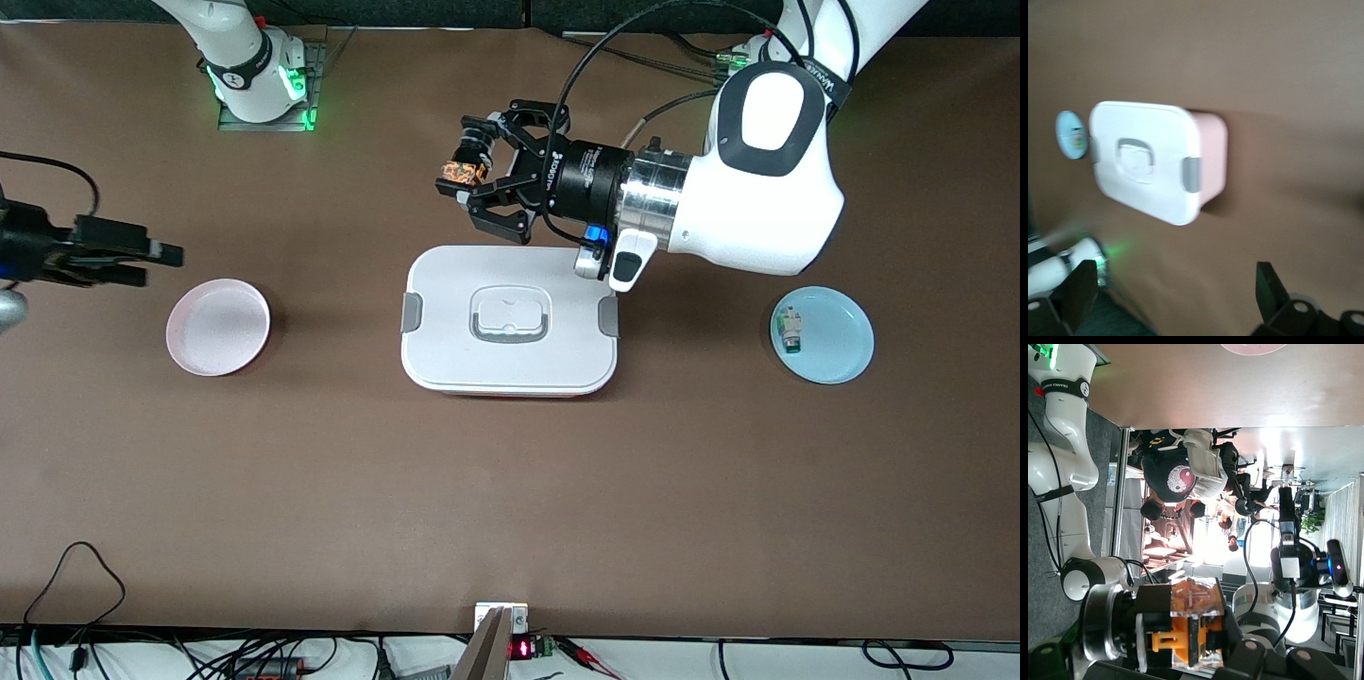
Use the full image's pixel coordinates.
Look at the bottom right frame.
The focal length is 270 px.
### Is the surface at x=1233, y=392 farther from the camera than the switch seen at x=1191, y=632? Write 1 for yes and 0 for no.
1

### Based on this photo, what's the distance between the switch seen at x=1191, y=632 and the surface at x=1083, y=483? Answer in mm.
719 millimetres

### Give the depth of the surface at x=1327, y=414 relative to the camera. Answer in mm.
1161 millimetres

### How far from the camera would you say the surface at x=1083, y=483 is? Answer in mm.
747 millimetres

### So how much further back is the surface at x=1105, y=452 than the surface at x=1172, y=627, then? Answer in mm.
1367 millimetres

